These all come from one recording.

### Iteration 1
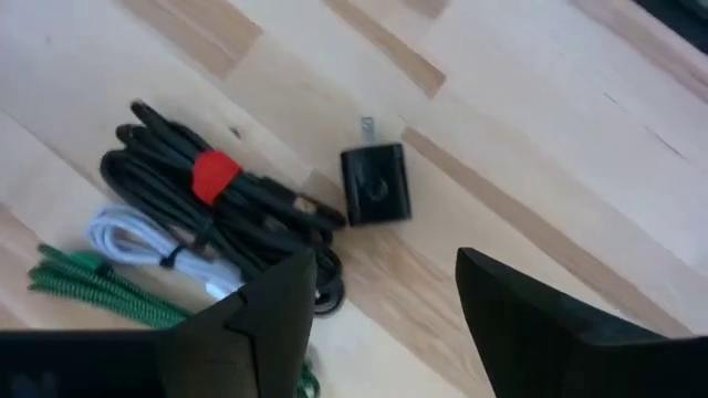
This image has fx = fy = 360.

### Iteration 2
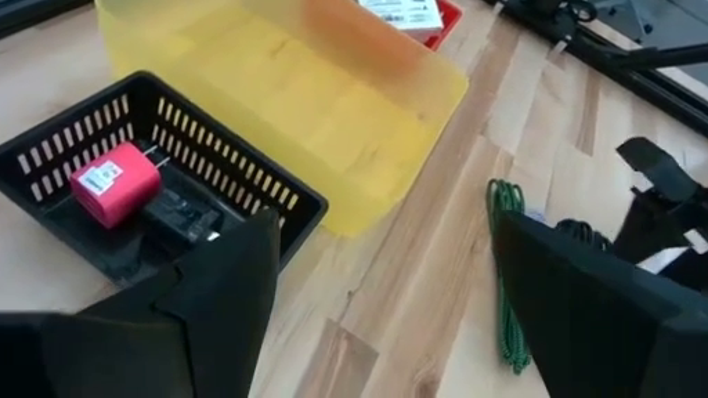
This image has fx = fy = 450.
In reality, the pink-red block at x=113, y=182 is 4.7 cm wide.
